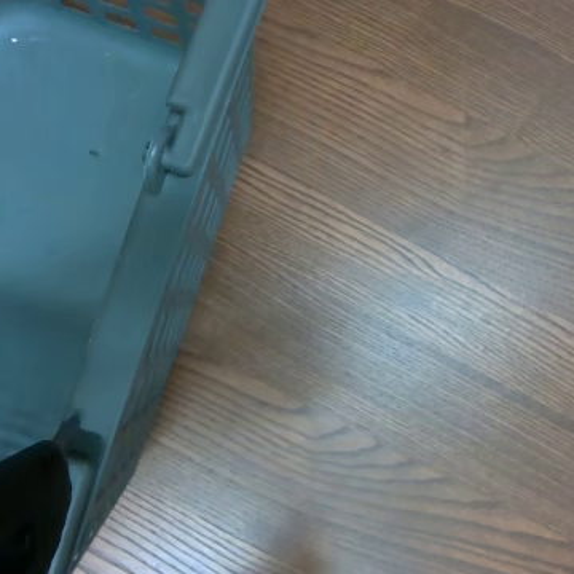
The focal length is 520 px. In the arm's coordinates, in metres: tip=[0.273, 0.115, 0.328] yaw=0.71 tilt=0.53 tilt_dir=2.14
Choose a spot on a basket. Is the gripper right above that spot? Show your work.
Basket: at (15, 239)
Where the gripper would land: (301, 355)
Offset right in the picture ≈ -0.227 m
Offset up in the picture ≈ 0.091 m
Picture right, in the arm's axes = (cos(yaw), sin(yaw)) = (cos(0.71), sin(0.71)) = (0.758, 0.652)
Picture up, in the arm's axes = (-sin(yaw), cos(yaw)) = (-0.652, 0.758)
Move = offset right * picture right + offset up * picture up = -0.227 * (0.758, 0.652) + 0.091 * (-0.652, 0.758) = (-0.231, -0.079) m
Goal = tip + move = (0.273, 0.115) + (-0.231, -0.079) = (0.042, 0.036) m
Length of the move = sqrt((-0.231)^2 + (-0.079)^2) = 0.244 m
Lined up (within 0.02 m)? 0.244 >= 0.02, so no
